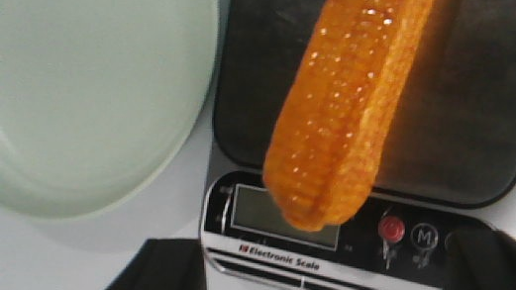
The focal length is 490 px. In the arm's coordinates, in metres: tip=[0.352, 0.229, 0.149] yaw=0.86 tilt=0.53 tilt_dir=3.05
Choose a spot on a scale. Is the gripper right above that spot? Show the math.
Scale: at (457, 164)
Spot straight below the gripper: (402, 221)
Error right in the picture ≈ 0.025 m
Error up in the picture ≈ 0.025 m
Picture right, in the arm's axes = (cos(yaw), sin(yaw)) = (cos(0.86), sin(0.86)) = (0.652, 0.758)
Picture up, in the arm's axes = (-sin(yaw), cos(yaw)) = (-0.758, 0.652)
Move = error right × picture right + error up × picture up = 0.025 × (0.652, 0.758) + 0.025 × (-0.758, 0.652) = (-0.003, 0.035) m
Target = tip + move = (0.352, 0.229) + (-0.003, 0.035) = (0.349, 0.264) m
Distance to move = √((-0.003)² + 0.035²) = 0.035 m
Lined up (within 0.02 m)? 0.035 ≥ 0.02, so no
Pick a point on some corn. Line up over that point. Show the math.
Corn: at (322, 161)
Spot straight below the gripper: (402, 221)
Error right in the picture ≈ -0.018 m
Error up in the picture ≈ 0.027 m
Picture right, in the arm's axes = (cos(yaw), sin(yaw)) = (cos(0.86), sin(0.86)) = (0.652, 0.758)
Picture up, in the arm's axes = (-sin(yaw), cos(yaw)) = (-0.758, 0.652)
Move = error right × picture right + error up × picture up = -0.018 × (0.652, 0.758) + 0.027 × (-0.758, 0.652) = (-0.032, 0.004) m
Target = tip + move = (0.352, 0.229) + (-0.032, 0.004) = (0.320, 0.233) m
Distance to move = √((-0.032)² + 0.004²) = 0.032 m
Lined up before the move (within 0.02 m)? 0.032 ≥ 0.02, so no
